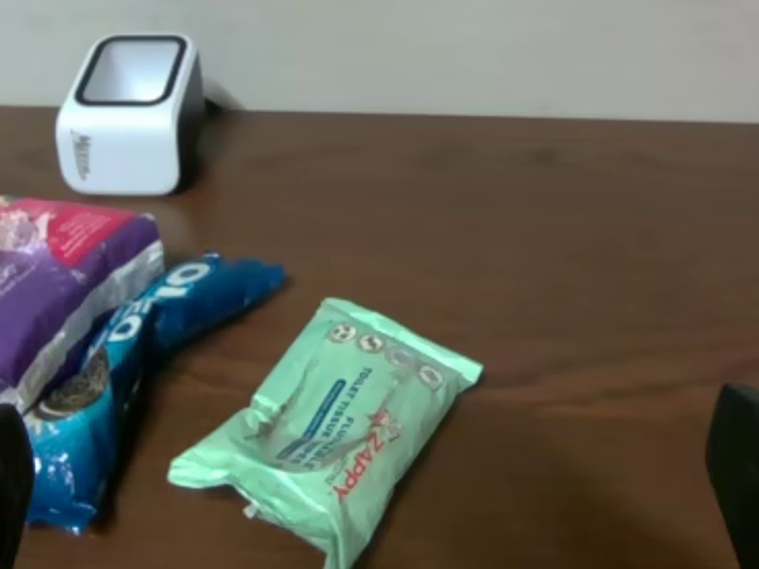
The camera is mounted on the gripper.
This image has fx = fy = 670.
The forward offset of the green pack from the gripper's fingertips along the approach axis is 12.3 centimetres.
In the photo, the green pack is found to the left of the gripper.
